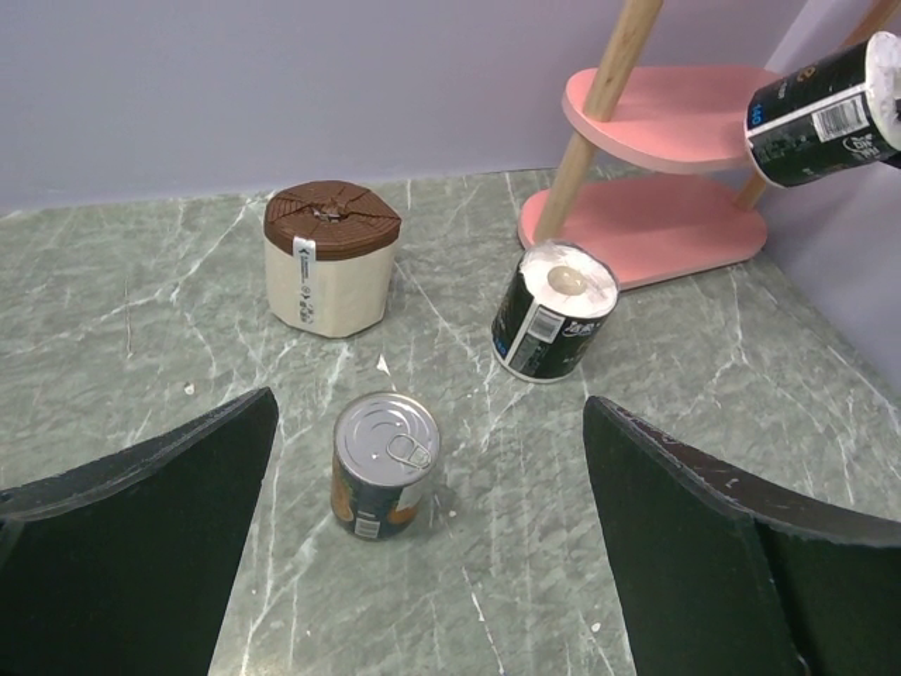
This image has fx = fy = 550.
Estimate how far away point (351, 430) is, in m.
0.378
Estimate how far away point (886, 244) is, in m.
0.691
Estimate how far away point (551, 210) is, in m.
0.624
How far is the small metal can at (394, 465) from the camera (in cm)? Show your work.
Physical size ≈ 6.6 cm
Endpoints: (332, 463), (431, 467)
Size in pixels = √((431 − 332)² + (467 − 463)²) = 99 px
Distance = focal length × physical size ÷ size in pixels = 550 × 6.6 ÷ 99 = 36.7 cm
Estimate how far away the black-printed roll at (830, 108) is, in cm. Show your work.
Physical size ≈ 9.9 cm
Endpoints: (810, 65), (857, 165)
Size in pixels = √((857 − 810)² + (165 − 65)²) = 110 px
Distance = focal length × physical size ÷ size in pixels = 550 × 9.9 ÷ 110 = 49.5 cm
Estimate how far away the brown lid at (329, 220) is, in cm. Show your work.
Physical size ≈ 12.1 cm
Endpoints: (265, 220), (400, 220)
Size in pixels = 400 − 265 = 135 px
Distance = focal length × physical size ÷ size in pixels = 550 × 12.1 ÷ 135 = 49.3 cm
